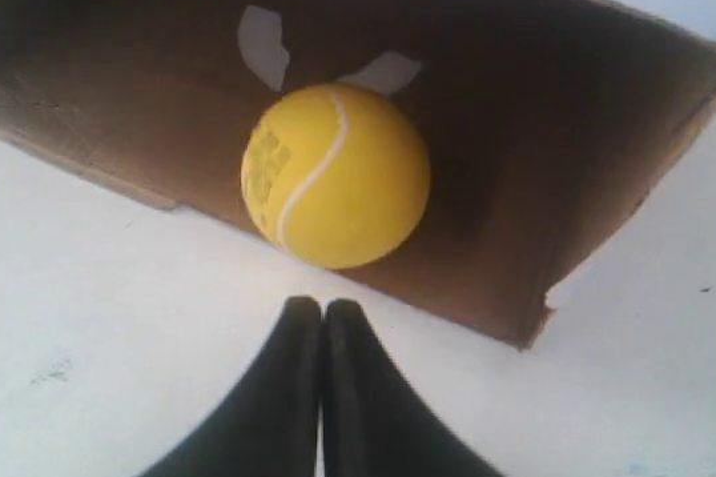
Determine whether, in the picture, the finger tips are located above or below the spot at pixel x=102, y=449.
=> The finger tips appear above the spot at pixel x=102, y=449 in the picture.
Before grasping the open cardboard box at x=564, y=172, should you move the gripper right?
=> yes
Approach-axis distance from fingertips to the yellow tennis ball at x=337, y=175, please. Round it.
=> 5 centimetres from the fingertips.
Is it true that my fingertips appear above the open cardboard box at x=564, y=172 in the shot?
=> No.
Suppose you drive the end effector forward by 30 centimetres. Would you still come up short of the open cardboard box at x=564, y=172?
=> no
